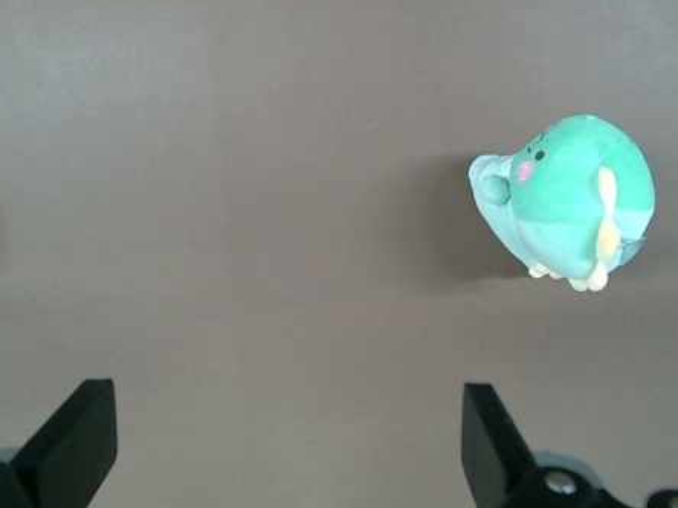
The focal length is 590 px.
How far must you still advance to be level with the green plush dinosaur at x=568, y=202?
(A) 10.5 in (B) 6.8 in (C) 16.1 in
(A) 10.5 in

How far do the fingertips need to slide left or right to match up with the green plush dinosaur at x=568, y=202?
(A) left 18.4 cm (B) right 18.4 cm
(B) right 18.4 cm

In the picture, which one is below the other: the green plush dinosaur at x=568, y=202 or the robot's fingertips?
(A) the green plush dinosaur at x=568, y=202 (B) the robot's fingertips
(B) the robot's fingertips

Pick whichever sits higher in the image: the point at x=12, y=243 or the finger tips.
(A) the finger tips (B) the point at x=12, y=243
(B) the point at x=12, y=243

